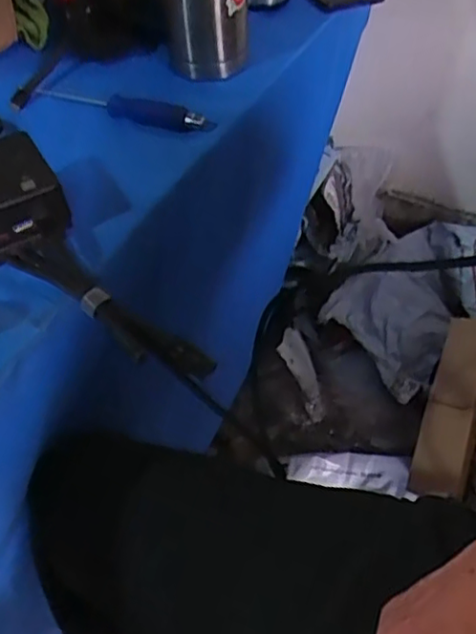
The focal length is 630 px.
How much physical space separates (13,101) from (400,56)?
0.522 meters

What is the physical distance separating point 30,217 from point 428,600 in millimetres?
339

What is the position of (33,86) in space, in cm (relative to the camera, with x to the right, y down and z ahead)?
(-19.1, -21.6, 58.1)

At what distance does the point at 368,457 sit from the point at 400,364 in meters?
0.159

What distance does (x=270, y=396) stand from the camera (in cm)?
104.6

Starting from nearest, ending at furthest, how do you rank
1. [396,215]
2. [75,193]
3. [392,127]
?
[75,193] < [392,127] < [396,215]

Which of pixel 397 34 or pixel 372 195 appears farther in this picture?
pixel 372 195

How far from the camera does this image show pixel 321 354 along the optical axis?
3.362 feet

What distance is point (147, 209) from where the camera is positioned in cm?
48.8

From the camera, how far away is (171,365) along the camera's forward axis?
404mm

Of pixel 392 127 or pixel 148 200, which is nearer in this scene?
pixel 148 200

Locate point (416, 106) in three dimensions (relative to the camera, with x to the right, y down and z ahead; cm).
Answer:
(24.8, -29.4, 86.6)

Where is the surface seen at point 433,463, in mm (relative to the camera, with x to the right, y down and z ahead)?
(252, 189, 820)

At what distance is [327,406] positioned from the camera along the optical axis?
1010 millimetres

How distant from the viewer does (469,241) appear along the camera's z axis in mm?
933

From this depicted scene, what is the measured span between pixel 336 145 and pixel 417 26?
0.690 feet

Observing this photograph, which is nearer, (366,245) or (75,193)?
(75,193)

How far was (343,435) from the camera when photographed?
102.6cm

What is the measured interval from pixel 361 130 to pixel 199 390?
0.635 meters

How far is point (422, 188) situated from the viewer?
955mm

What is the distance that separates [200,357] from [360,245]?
24.83 inches

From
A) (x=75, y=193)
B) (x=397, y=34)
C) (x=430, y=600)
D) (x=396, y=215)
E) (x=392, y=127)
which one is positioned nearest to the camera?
(x=430, y=600)

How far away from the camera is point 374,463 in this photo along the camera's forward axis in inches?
38.77
